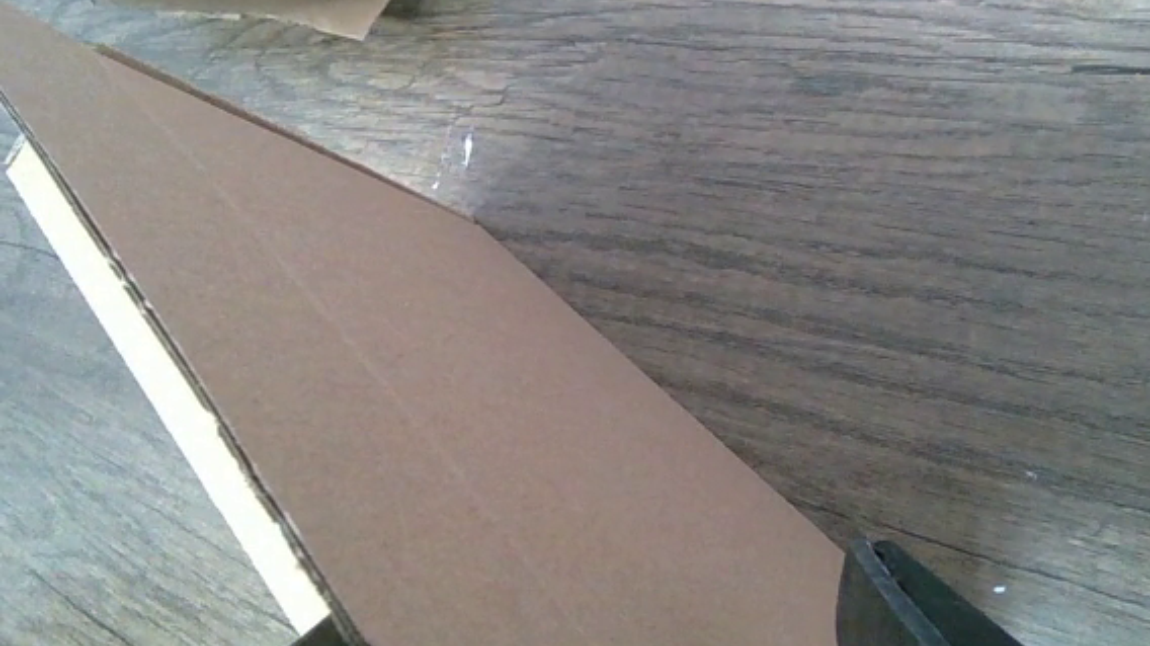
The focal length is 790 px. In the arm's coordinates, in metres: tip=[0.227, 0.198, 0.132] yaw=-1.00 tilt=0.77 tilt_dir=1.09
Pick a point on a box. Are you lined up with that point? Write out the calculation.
Box: pixel (448, 464)
Spot straight below the gripper: (859, 526)
Gap right in the image ≈ -0.024 m
Gap up in the image ≈ 0.014 m
Image right, in the arm's axes = (cos(yaw), sin(yaw)) = (cos(-1.00), sin(-1.00)) = (0.540, -0.841)
Image up, in the arm's axes = (-sin(yaw), cos(yaw)) = (0.841, 0.540)
Move = gap right · image right + gap up · image up = -0.024 · (0.540, -0.841) + 0.014 · (0.841, 0.540) = (-0.001, 0.028) m
Goal = tip + move = (0.227, 0.198) + (-0.001, 0.028) = (0.226, 0.226) m
Length of the move = √((-0.001)² + 0.028²) = 0.028 m
Lined up (within 0.02 m)? 0.028 ≥ 0.02, so no
